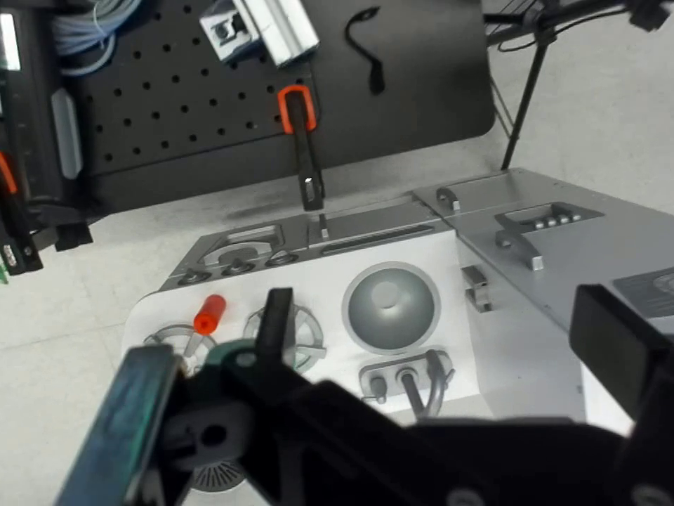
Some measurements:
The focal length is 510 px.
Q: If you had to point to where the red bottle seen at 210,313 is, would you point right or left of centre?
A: left
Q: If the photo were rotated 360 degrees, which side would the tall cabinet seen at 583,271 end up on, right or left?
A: right
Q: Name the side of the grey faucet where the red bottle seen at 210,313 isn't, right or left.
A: right
